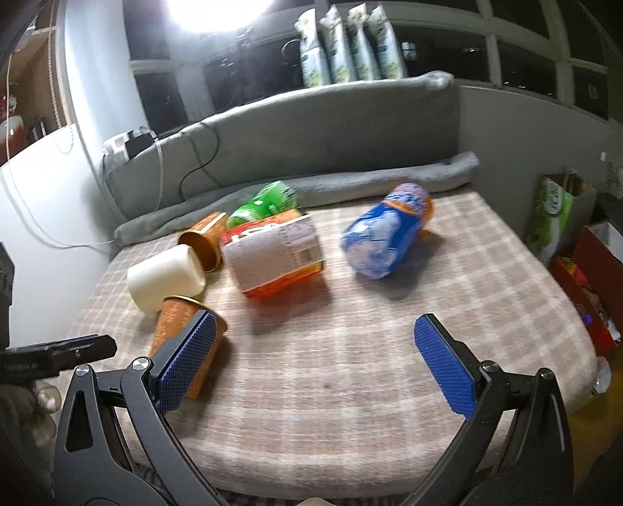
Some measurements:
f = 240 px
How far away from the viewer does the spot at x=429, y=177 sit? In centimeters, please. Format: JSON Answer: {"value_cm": 34.6}
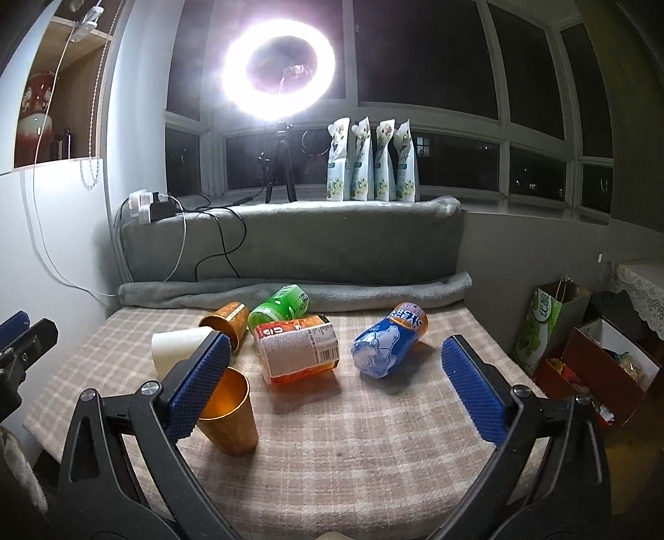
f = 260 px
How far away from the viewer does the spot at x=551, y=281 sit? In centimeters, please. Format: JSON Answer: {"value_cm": 54.2}
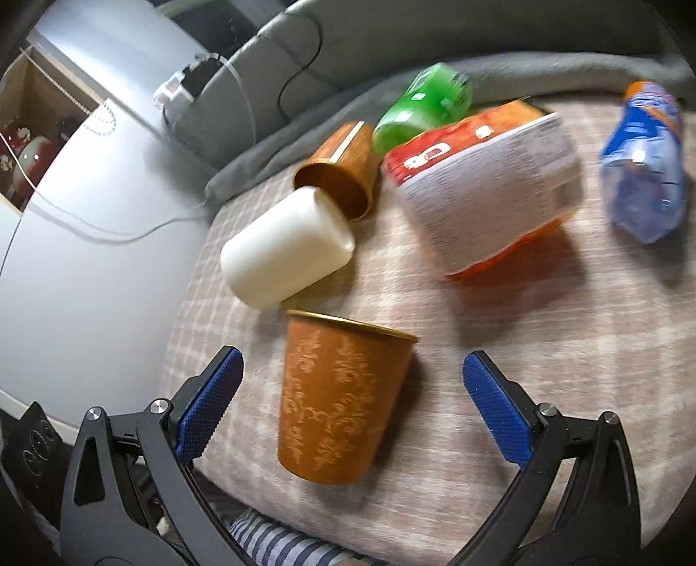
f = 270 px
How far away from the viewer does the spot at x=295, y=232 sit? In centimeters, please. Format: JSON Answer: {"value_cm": 17.8}
